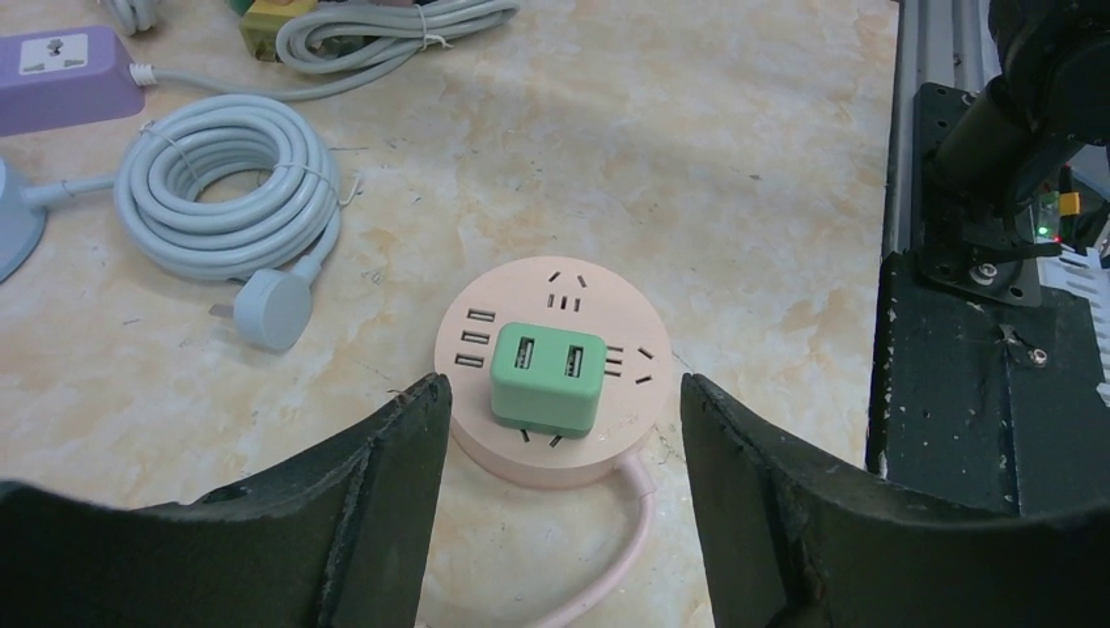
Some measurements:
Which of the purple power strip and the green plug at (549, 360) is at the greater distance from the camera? purple power strip
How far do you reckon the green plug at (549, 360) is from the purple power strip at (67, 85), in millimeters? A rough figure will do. 342
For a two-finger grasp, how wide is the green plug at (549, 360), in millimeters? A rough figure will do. 39
